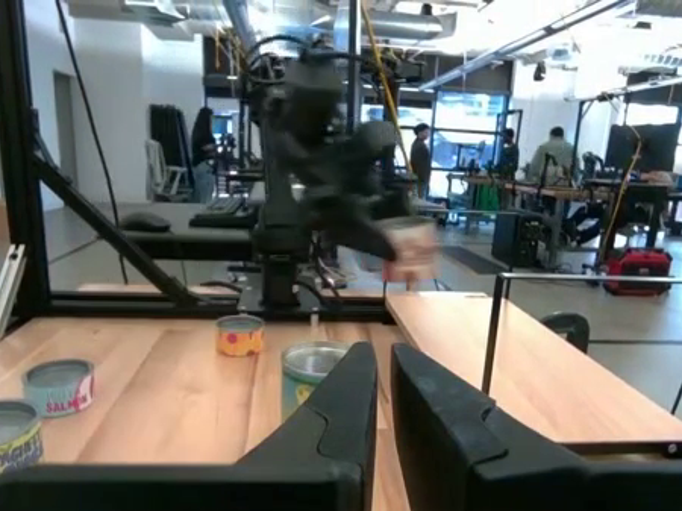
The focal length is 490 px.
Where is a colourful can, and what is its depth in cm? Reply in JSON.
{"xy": [243, 326], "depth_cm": 64.5}
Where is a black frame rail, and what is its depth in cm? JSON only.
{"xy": [676, 449], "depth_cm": 39.9}
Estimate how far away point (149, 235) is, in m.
1.061
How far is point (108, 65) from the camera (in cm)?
509.1
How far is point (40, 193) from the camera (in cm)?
69.3
